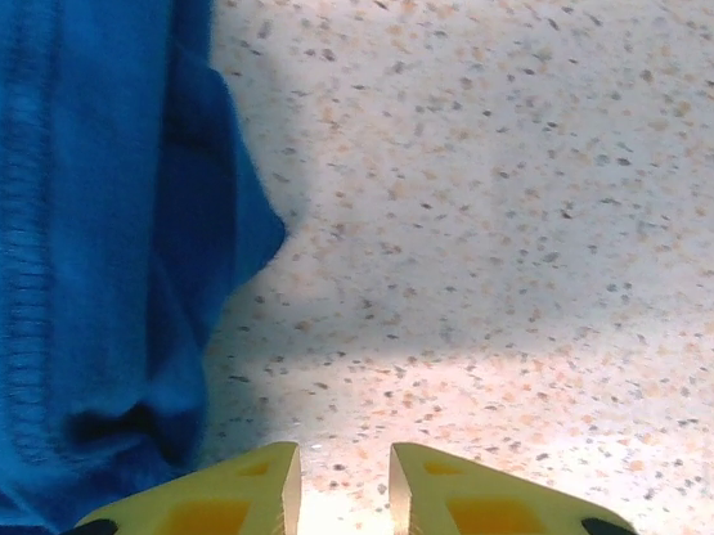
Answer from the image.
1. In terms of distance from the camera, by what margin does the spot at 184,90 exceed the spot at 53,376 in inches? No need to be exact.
1
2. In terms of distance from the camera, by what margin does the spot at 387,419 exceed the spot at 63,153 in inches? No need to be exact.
2
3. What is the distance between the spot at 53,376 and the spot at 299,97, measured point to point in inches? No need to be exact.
4
